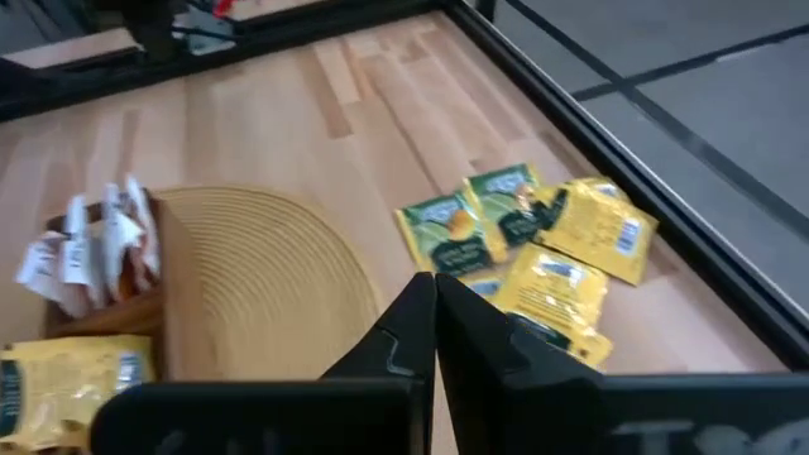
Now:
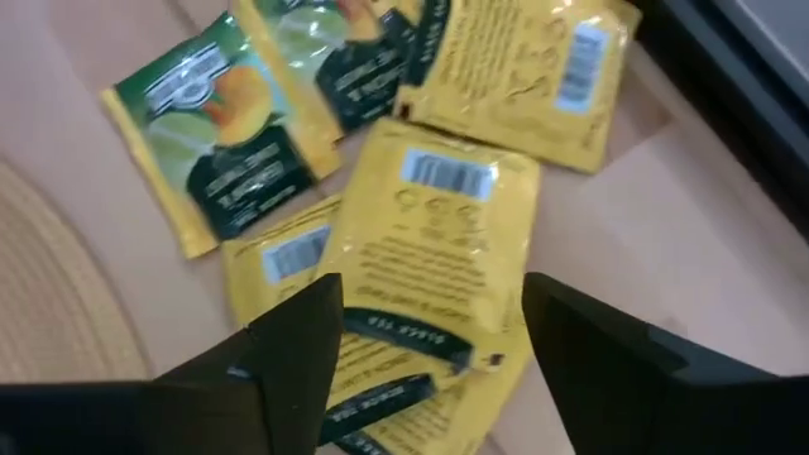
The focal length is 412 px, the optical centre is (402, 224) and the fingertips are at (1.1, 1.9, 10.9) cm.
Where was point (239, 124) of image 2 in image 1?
[460, 233]
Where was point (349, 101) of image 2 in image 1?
[513, 234]
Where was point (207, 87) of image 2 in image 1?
[448, 215]
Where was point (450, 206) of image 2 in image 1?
[561, 280]
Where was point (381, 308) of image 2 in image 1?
[525, 315]
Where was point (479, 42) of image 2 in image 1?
[578, 218]
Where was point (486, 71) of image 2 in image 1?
[581, 230]
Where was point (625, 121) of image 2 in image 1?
[652, 265]
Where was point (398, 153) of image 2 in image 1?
[536, 255]
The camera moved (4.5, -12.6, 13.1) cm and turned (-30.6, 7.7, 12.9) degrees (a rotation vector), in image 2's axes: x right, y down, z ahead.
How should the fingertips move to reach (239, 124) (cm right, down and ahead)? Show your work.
Match in image 1: (460, 233)
Lens distortion: small
With the camera's turn undone = (460, 233) rotated by (30.6, -7.7, -12.9) degrees = (381, -14)
Parallax in x = 381 - 239 = 142 px
Pixels from centre = 381 - 402 = -21 px
Depth = (focal length * move right - pixels from centre * move ahead) / parallax = (412 * 4.5 - (-21) * 13.1) / 142 = (1854 - (-275.1)) / 142 = 2129.1 / 142 = 15.0 cm
Right of the camera = (x - centre x) * depth / focal length = (239 - 402) * 15.0 / 412 = -5.9 cm
Down from the camera = (y - centre y) * depth / focal length = (124 - 224) * 15.0 / 412 = -3.6 cm
Offset = (right, down, depth) - fingertips = (-5.9, -3.6, 15.0) - (1.1, 1.9, 10.9) = (-7.0, -5.5, 4.1) cm
Between the fingers? no
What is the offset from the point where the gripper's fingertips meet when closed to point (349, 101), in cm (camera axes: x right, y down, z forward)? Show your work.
Match in image 1: (513, 234)
Lens distortion: small
With the camera's turn undone = (513, 234) rotated by (30.6, -7.7, -12.9) degrees = (439, -25)
Parallax in y = -25 - 101 = -126 px
Pixels from centre = -25 - 224 = -249 px
Depth = (focal length * move down - pixels from centre * move ahead) / parallax = (412 * (-12.6) - (-249) * 13.1) / (-126) = (-5191.2 - (-3261.9)) / (-126) = -1929.3 / (-126) = 15.3 cm
Right of the camera = (x - centre x) * depth / focal length = (349 - 402) * 15.3 / 412 = -2.0 cm
Down from the camera = (y - centre y) * depth / focal length = (101 - 224) * 15.3 / 412 = -4.6 cm
Offset = (right, down, depth) - fingertips = (-2.0, -4.6, 15.3) - (1.1, 1.9, 10.9) = (-3.1, -6.5, 4.4) cm
Between the fingers? no
